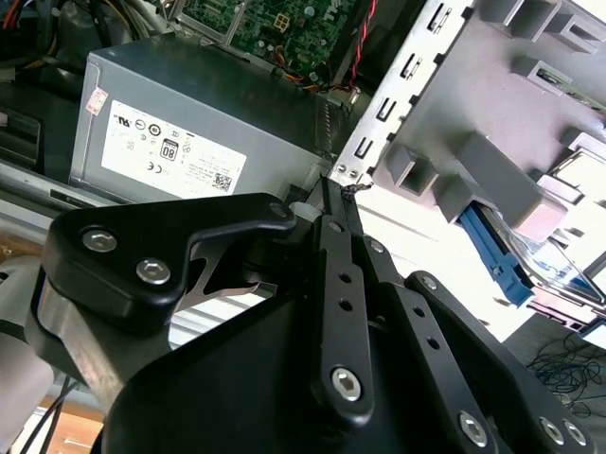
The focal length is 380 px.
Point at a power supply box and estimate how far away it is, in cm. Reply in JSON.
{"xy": [182, 120], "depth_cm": 20.4}
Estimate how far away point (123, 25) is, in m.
0.31
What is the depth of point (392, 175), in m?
0.36
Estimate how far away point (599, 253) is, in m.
0.43
